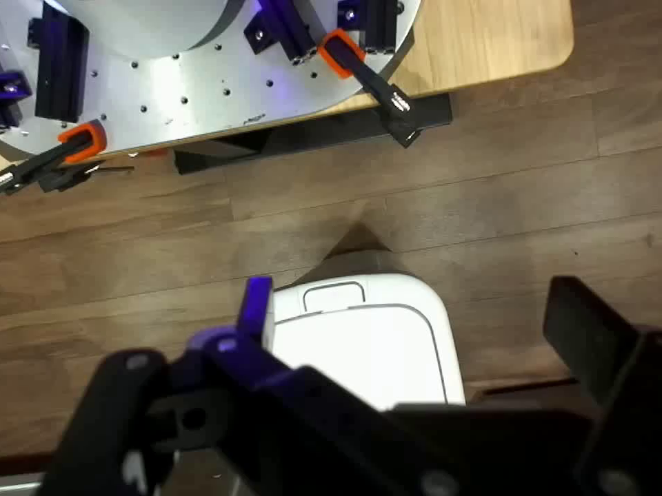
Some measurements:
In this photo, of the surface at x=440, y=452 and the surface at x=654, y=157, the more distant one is the surface at x=654, y=157.
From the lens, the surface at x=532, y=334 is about one hundred twenty-seven centimetres away.
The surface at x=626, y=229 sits one hundred twenty-two centimetres from the camera.
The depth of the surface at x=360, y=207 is one hundred twenty-eight centimetres.
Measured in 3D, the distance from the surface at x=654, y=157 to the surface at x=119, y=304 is one hundred thirty-nine centimetres.
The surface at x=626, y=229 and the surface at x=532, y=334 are thirty-three centimetres apart.
